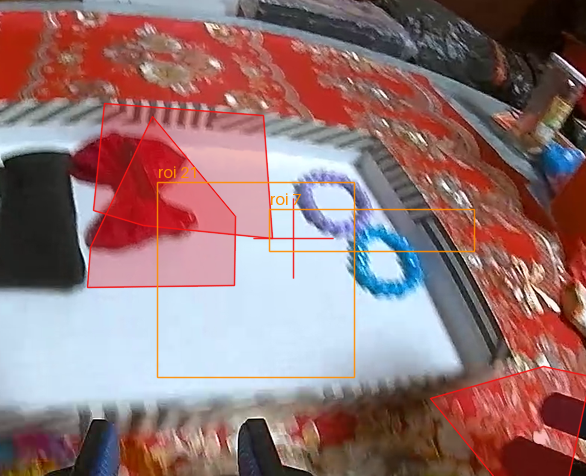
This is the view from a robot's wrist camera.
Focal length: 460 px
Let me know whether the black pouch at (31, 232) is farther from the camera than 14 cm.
yes
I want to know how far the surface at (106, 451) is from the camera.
9.5 cm
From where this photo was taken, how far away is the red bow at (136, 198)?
26.1 cm
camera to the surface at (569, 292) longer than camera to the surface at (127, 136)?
yes
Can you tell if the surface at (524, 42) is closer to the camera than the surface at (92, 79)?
no
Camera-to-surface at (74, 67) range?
39.9 cm
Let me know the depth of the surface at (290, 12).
71.4 cm
